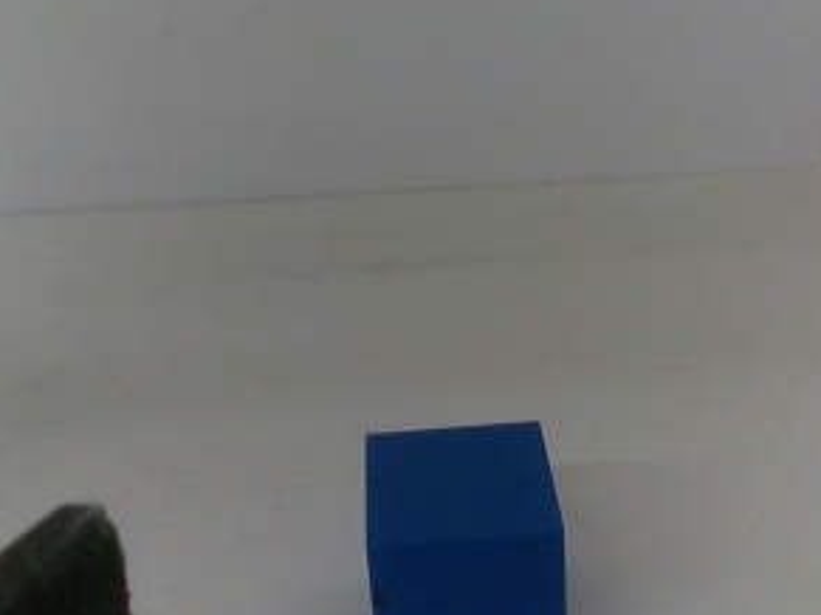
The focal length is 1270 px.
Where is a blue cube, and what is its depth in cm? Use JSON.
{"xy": [464, 551], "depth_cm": 31.4}
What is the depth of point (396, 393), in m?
0.477
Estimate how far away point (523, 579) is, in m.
0.319
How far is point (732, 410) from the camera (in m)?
0.452
